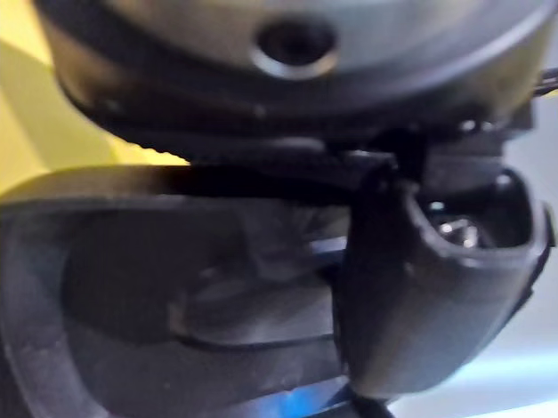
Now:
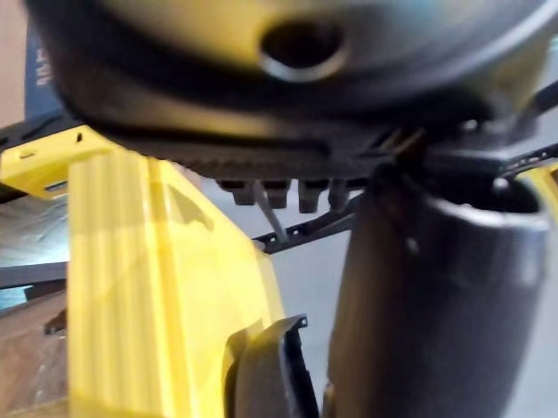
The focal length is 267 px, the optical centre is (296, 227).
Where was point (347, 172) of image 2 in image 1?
on the gripper
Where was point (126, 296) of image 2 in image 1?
out of view
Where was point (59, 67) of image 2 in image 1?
on the gripper
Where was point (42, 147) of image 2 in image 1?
out of view
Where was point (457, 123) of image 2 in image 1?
on the gripper
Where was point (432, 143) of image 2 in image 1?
on the gripper
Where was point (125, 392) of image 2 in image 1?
out of view
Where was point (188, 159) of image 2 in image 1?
on the gripper
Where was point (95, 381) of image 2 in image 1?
out of view
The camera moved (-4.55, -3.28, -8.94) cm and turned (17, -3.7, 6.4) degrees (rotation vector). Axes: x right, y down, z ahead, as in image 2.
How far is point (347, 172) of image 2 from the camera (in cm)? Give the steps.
In image 1: it moves with the camera, so can't triangulate
Estimated depth ≈ 6.8 cm
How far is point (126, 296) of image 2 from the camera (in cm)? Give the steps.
In image 1: out of view, so can't triangulate
Estimated depth ≈ 13.1 cm
